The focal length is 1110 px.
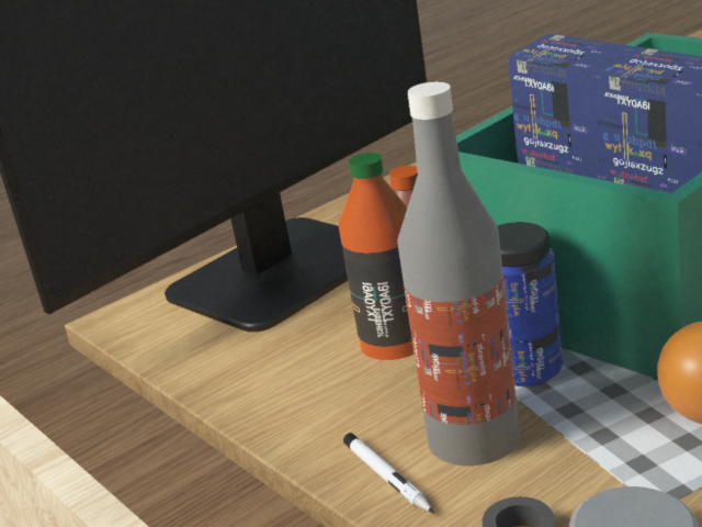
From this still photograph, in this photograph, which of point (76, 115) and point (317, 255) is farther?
point (317, 255)

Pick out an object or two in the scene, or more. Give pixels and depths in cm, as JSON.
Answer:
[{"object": "monitor", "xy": [193, 137], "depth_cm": 111.2}, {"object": "bottle", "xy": [375, 260], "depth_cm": 99.9}, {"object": "marker", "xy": [387, 472], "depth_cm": 87.6}]

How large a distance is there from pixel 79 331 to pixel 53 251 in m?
0.195

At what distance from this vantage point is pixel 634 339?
94.9 centimetres

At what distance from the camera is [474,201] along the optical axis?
2.661 feet

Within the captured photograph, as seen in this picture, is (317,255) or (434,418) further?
(317,255)

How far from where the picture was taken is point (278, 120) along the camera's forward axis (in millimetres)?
1189

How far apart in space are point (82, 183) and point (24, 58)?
0.421 ft

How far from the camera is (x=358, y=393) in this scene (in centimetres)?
100.4

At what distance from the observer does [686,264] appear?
2.919ft

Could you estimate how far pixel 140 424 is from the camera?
2453 millimetres

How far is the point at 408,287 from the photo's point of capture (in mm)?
837

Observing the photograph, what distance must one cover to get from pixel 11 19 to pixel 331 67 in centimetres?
39.2

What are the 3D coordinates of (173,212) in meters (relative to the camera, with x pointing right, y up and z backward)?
(-0.177, 0.051, -1.113)

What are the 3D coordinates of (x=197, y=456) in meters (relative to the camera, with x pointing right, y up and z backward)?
(-0.318, -0.400, -2.312)

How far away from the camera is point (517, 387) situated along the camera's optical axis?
3.187 feet

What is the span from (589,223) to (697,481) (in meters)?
0.229
